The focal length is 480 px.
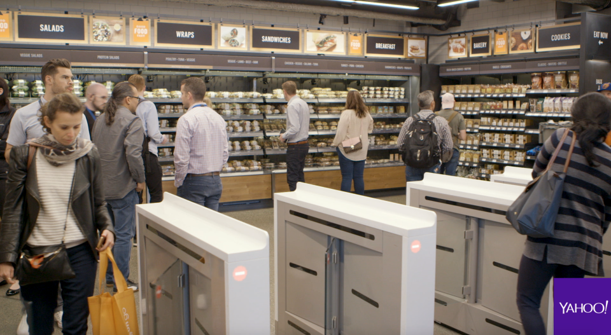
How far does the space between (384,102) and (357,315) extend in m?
6.67

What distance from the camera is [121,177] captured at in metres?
3.54

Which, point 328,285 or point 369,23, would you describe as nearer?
point 328,285

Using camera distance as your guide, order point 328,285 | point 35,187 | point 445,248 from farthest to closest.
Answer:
1. point 445,248
2. point 328,285
3. point 35,187

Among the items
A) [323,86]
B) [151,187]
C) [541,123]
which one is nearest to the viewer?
[151,187]

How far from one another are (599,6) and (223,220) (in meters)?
7.76

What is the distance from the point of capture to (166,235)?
2303 millimetres

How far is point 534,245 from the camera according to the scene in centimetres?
231

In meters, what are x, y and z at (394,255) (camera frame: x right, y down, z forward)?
(0.40, 0.40, 2.15)

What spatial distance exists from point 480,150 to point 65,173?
24.7 ft

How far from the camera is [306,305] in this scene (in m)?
2.86

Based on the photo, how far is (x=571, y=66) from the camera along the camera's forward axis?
6.95m

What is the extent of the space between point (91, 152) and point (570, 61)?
22.6 ft

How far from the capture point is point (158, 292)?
257 centimetres

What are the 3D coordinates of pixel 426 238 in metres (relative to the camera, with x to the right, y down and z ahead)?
(0.53, 0.31, 2.12)

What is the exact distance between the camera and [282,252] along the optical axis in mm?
2984

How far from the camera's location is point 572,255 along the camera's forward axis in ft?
7.28

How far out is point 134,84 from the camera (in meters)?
4.82

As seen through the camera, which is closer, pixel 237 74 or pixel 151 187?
pixel 151 187

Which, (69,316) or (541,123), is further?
(541,123)

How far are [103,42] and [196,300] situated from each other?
5222mm

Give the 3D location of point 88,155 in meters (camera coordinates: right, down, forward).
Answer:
(-1.01, -0.06, 2.24)

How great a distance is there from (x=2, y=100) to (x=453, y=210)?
3.51 m
